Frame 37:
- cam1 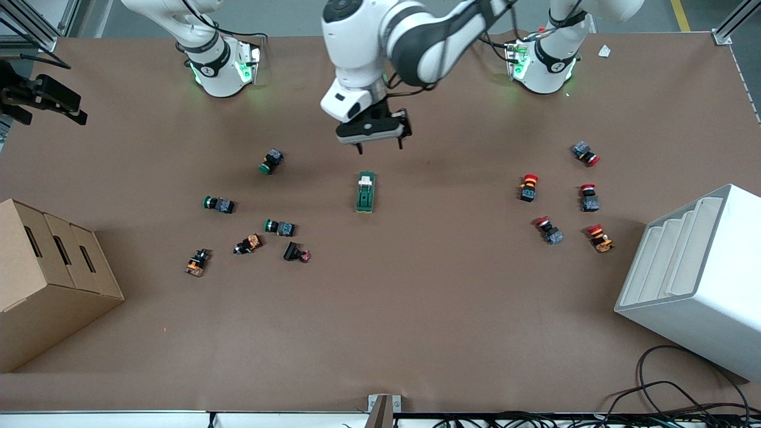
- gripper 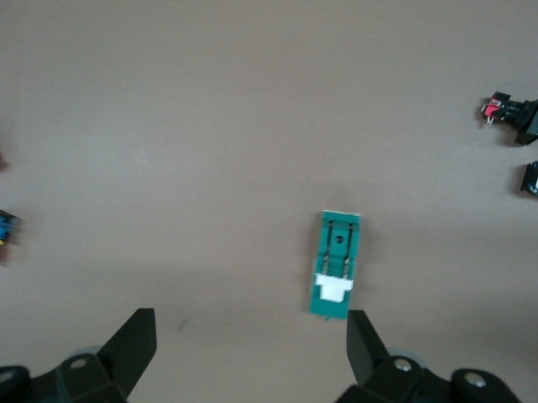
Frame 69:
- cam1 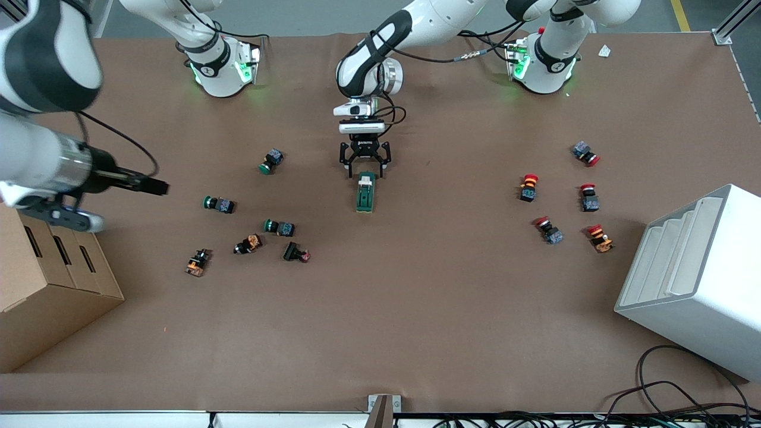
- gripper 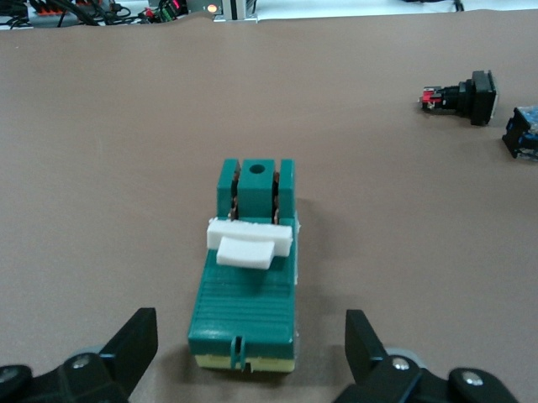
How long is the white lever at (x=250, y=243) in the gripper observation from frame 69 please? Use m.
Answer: 0.037 m
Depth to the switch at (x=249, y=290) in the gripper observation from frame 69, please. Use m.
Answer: 0.144 m
